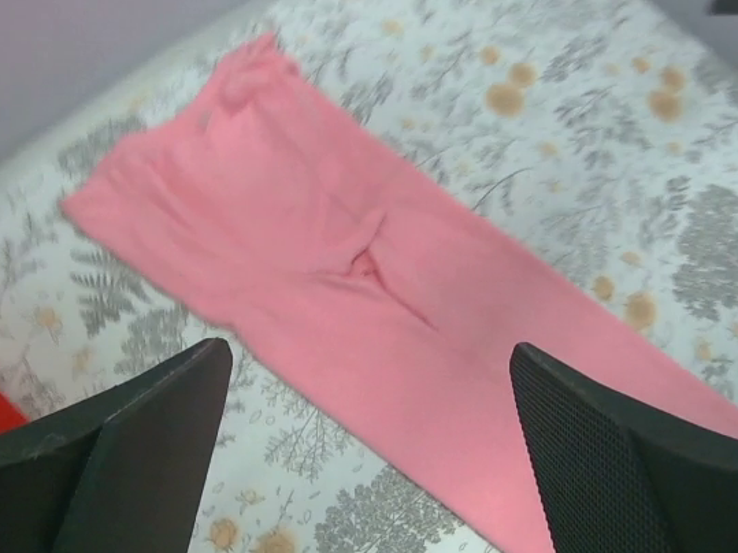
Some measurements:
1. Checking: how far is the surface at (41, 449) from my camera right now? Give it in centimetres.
Roughly 7.3 centimetres.
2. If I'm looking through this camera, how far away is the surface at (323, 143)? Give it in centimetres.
Close to 48.2 centimetres.
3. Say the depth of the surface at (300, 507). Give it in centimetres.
Roughly 38.5 centimetres from the viewpoint.
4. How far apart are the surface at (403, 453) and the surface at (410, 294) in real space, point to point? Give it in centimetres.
It's about 12.8 centimetres.
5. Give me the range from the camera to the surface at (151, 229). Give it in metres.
I'd estimate 0.430 metres.
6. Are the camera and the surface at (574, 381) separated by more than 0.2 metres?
No.
